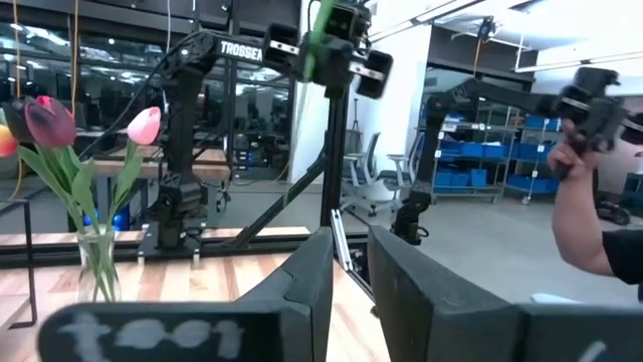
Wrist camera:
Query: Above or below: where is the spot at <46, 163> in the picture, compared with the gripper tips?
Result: above
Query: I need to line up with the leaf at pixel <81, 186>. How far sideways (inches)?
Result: left by 11.8 inches
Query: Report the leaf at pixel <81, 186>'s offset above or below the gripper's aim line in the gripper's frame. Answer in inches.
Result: down by 3.1 inches
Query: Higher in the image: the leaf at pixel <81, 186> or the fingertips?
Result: the leaf at pixel <81, 186>
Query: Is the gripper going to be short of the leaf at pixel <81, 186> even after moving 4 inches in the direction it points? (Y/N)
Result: Y
